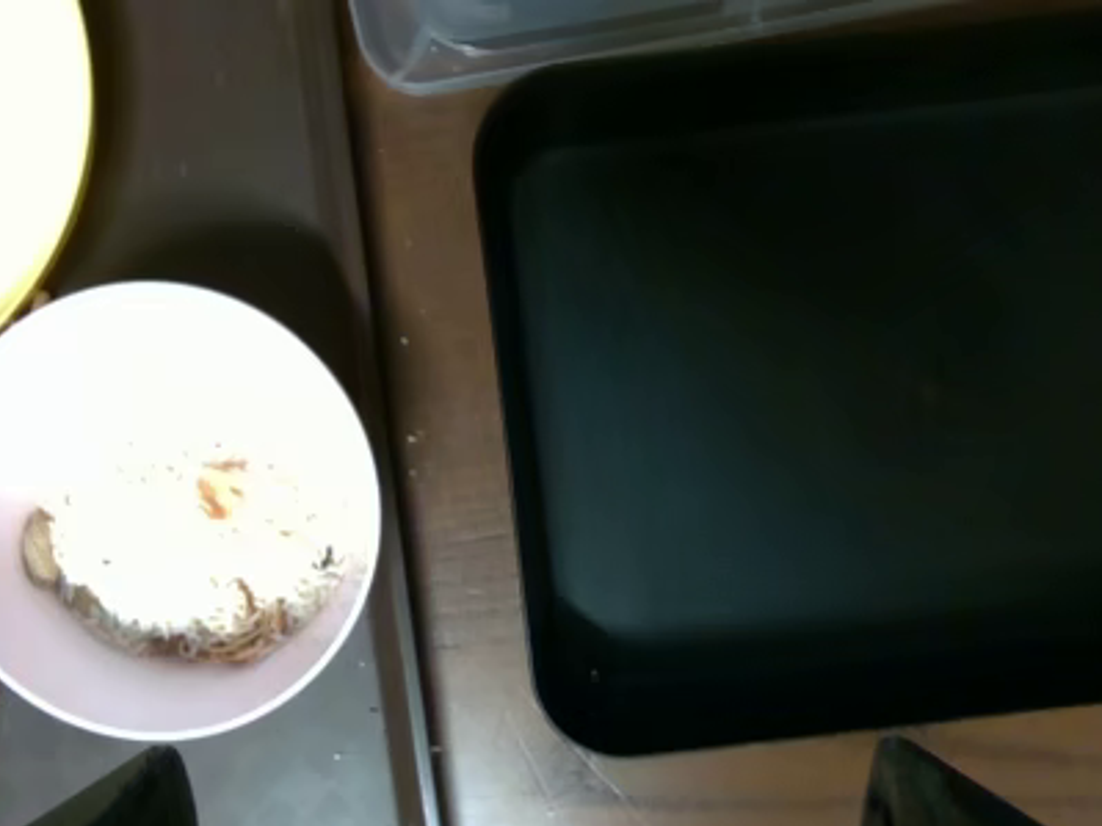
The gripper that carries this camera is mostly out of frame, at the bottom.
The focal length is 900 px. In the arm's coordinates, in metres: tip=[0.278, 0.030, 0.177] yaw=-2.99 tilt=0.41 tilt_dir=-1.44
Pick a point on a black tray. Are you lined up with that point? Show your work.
Black tray: pixel (940, 401)
Where the gripper would land: (509, 595)
Offset right in the image ~ 0.135 m
Offset up in the image ~ 0.061 m
Image right, in the arm's axes = (cos(yaw), sin(yaw)) = (cos(-2.99), sin(-2.99)) = (-0.989, -0.151)
Image up, in the arm's axes = (-sin(yaw), cos(yaw)) = (0.151, -0.989)
Move = offset right * image right + offset up * image up = 0.135 * (-0.989, -0.151) + 0.061 * (0.151, -0.989) = (-0.124, -0.081) m
Target = tip + move = (0.278, 0.030) + (-0.124, -0.081) = (0.154, -0.051) m
Distance to move = sqrt((-0.124)**2 + (-0.081)**2) = 0.148 m
Lined up (within 0.02 m)? 0.148 >= 0.02, so no
